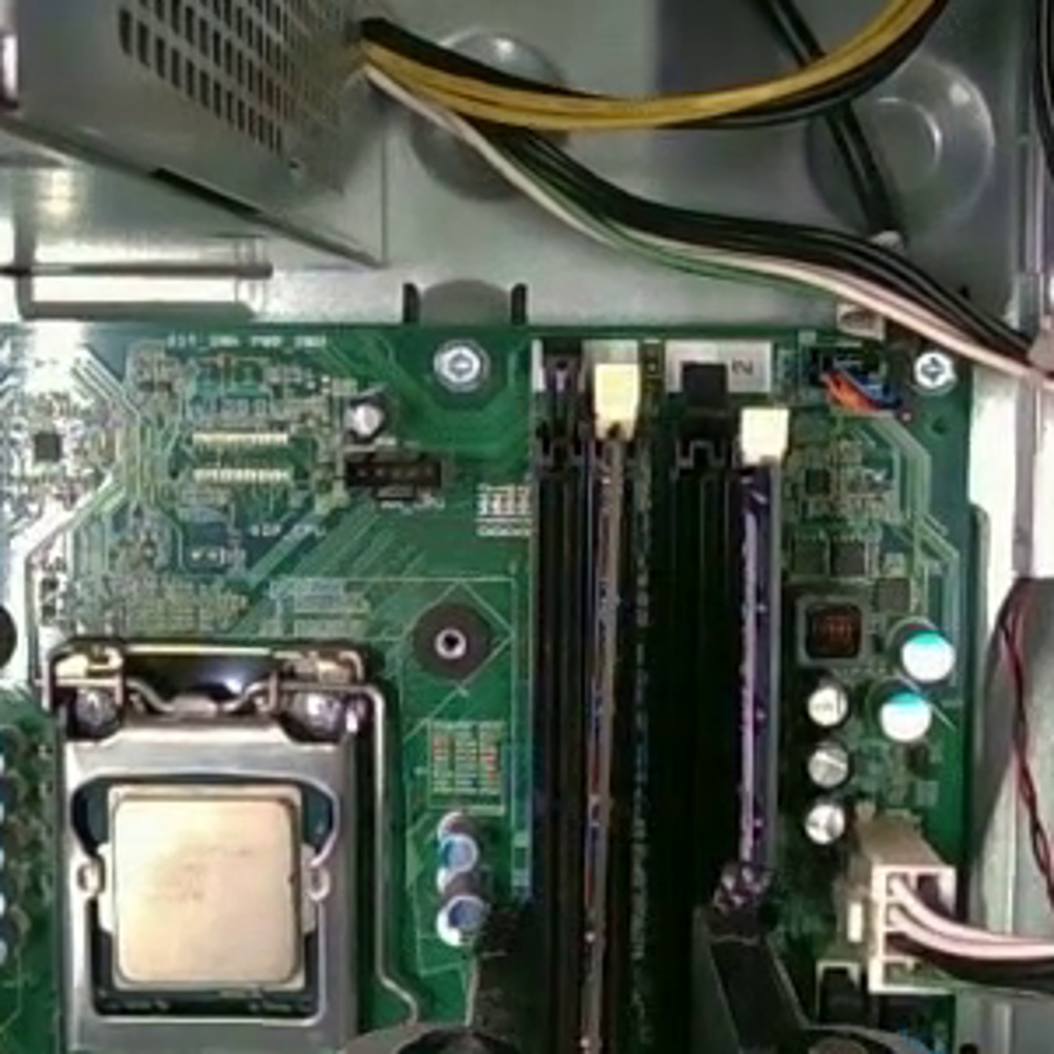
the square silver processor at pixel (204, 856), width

3.0 cm

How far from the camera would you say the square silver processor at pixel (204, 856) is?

21.3 cm

